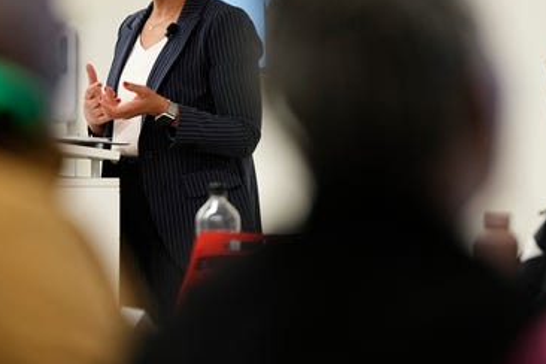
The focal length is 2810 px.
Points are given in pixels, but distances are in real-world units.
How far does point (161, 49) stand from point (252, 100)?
42 centimetres

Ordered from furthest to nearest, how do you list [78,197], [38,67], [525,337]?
[78,197]
[38,67]
[525,337]

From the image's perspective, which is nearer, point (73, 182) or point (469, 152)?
point (469, 152)

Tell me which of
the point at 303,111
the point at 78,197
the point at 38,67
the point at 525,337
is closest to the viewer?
the point at 525,337

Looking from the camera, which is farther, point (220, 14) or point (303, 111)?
point (220, 14)

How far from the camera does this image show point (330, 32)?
1.71 metres

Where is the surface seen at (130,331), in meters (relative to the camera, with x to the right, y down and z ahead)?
(-0.10, 0.11, 1.98)

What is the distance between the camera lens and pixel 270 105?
177 cm

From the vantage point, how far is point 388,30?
1.68 metres

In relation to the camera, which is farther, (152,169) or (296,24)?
(152,169)

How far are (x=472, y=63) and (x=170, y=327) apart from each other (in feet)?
0.78

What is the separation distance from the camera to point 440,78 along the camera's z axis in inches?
65.2

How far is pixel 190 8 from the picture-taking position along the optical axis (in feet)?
25.6

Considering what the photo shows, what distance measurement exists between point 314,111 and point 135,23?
21.0 ft

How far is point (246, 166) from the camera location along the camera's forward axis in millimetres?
7690

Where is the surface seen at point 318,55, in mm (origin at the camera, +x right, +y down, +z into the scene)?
(28, -77, 1706)

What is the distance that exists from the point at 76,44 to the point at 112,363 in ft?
37.4

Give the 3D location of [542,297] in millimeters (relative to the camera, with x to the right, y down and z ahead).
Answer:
(479, 206, 4989)

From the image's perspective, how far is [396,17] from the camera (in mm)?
1678

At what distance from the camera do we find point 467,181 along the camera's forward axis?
165cm

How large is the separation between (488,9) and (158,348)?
0.96 ft

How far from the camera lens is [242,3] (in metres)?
11.7

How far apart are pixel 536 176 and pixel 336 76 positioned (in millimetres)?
8391
